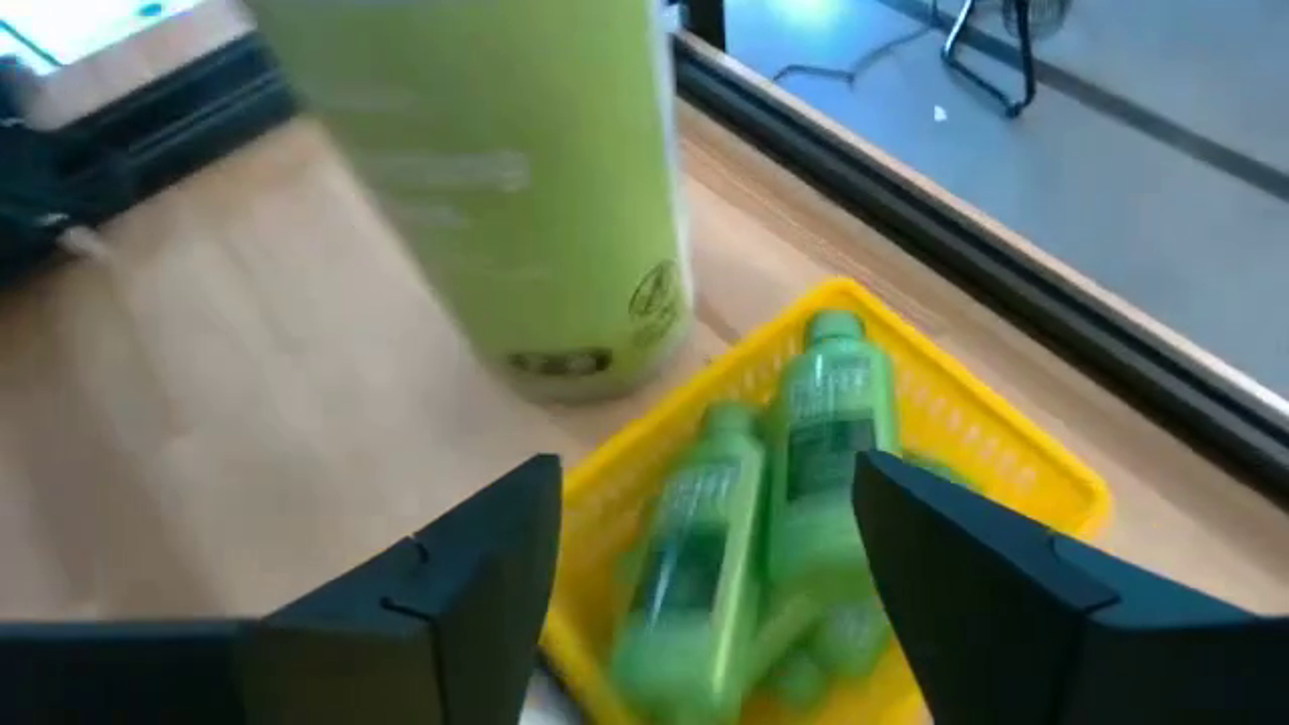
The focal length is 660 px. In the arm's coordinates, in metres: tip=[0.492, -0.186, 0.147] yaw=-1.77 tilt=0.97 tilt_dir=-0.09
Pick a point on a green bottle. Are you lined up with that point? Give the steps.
Green bottle: pixel (681, 647)
Going straight down, the gripper lands at: (741, 599)
Error right in the image ≈ -0.016 m
Error up in the image ≈ -0.012 m
Image right, in the arm's axes = (cos(yaw), sin(yaw)) = (cos(-1.77), sin(-1.77)) = (-0.198, -0.980)
Image up, in the arm's axes = (-sin(yaw), cos(yaw)) = (0.980, -0.198)
Move = error right × image right + error up × image up = -0.016 × (-0.198, -0.980) + (-0.012) × (0.980, -0.198) = (-0.009, 0.018) m
Goal = tip + move = (0.492, -0.186) + (-0.009, 0.018) = (0.483, -0.168) m
Length of the move = √((-0.009)² + 0.018²) = 0.02012 m
Lined up (within 0.02 m)? 0.02012 ≥ 0.02, so no
